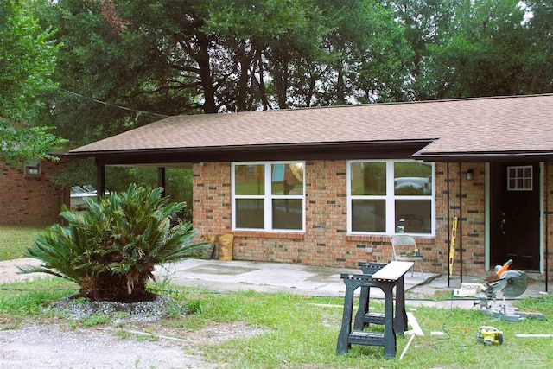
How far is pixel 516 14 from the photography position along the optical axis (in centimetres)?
2541

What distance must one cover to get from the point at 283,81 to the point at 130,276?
20370 millimetres

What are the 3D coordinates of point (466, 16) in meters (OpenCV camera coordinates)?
(9.36, -8.27, 29.19)

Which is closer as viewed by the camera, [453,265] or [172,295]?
[172,295]

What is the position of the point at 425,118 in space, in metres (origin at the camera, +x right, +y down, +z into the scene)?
(3.22, -1.42, 12.77)

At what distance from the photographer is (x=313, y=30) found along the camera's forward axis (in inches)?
895

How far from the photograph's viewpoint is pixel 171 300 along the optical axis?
25.6 ft

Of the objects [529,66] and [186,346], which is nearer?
[186,346]

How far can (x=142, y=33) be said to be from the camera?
2095 cm

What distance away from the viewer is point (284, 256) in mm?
12922

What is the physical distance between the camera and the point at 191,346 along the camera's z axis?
5.89 metres

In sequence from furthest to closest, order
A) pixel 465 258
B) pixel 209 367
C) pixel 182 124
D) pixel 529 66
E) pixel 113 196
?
pixel 529 66 → pixel 182 124 → pixel 465 258 → pixel 113 196 → pixel 209 367

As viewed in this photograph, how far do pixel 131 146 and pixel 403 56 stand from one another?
16076mm

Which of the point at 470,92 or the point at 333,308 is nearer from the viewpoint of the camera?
the point at 333,308

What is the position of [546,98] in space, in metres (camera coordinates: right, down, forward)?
(5.97, -1.89, 13.07)

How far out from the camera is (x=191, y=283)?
10.2m

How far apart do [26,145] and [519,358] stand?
38.5 ft

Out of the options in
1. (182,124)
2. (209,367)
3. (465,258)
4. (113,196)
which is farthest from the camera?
(182,124)

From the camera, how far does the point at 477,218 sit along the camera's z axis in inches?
437

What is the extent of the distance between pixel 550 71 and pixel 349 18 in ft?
26.9

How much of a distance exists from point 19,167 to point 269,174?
43.8 feet

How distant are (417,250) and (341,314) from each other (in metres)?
4.47

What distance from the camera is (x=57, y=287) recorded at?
31.9 ft
